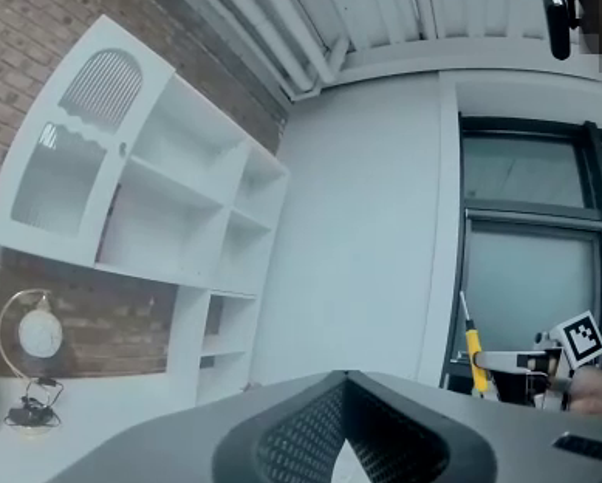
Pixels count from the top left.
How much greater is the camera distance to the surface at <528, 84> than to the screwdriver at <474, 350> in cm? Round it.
55 cm
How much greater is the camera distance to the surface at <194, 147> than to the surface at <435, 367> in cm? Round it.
28 cm
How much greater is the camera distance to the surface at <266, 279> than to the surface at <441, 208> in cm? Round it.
41 cm
